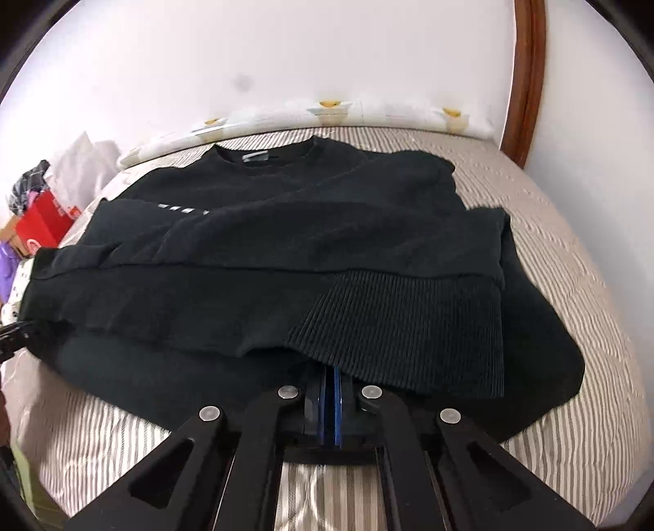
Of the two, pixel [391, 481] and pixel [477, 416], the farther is pixel [477, 416].
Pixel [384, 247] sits 6.0 inches from the camera.
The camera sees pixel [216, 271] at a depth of 5.8 inches.
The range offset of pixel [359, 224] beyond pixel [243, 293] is 0.9 inches.
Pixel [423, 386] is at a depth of 3.7 inches.
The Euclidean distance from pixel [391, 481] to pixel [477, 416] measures 3.4 inches.
